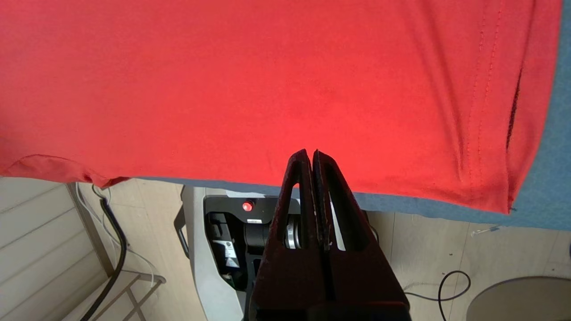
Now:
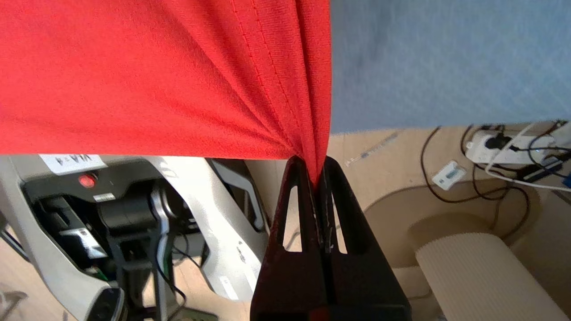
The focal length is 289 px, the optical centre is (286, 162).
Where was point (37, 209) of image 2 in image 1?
[206, 219]
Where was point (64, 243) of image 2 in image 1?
[214, 249]
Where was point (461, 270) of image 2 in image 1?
out of view
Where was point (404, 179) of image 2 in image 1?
[544, 266]
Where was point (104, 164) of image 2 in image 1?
[263, 196]
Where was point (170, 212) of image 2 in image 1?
[298, 244]
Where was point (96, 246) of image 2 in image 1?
[233, 257]
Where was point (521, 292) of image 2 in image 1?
out of view
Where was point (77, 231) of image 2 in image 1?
[225, 242]
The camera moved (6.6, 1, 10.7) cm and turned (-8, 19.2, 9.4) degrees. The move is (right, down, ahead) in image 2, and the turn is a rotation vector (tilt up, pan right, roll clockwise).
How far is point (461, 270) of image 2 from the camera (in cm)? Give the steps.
Match in image 1: out of view, so can't triangulate
Estimated depth ≈ 80.2 cm
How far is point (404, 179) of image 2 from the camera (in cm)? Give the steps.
Match in image 1: (544, 266)
Lens distortion: small
Corrected for the turn = (544, 266) rotated by (8, -19.2, -9.4) degrees = (409, 180)
Parallax in x = 409 - 404 = 5 px, too small to triangulate
Estimated depth ≈ 87.9 cm
